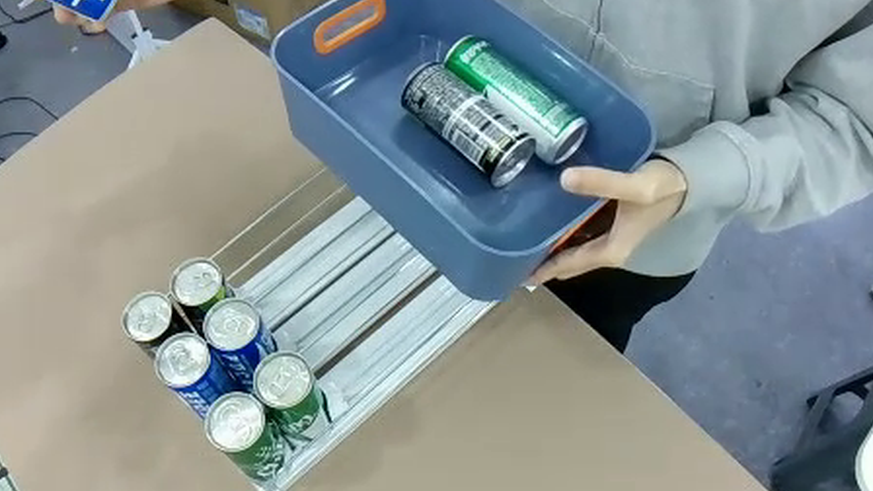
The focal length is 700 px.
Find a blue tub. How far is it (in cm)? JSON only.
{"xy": [345, 59], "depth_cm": 60.3}
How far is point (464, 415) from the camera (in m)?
0.715
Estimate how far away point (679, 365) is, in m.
1.693
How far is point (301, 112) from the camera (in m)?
0.548
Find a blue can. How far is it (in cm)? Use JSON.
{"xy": [189, 371], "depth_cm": 58.9}
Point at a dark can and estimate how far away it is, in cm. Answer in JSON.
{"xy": [476, 127], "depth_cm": 54.4}
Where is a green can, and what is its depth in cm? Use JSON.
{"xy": [536, 108], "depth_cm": 54.9}
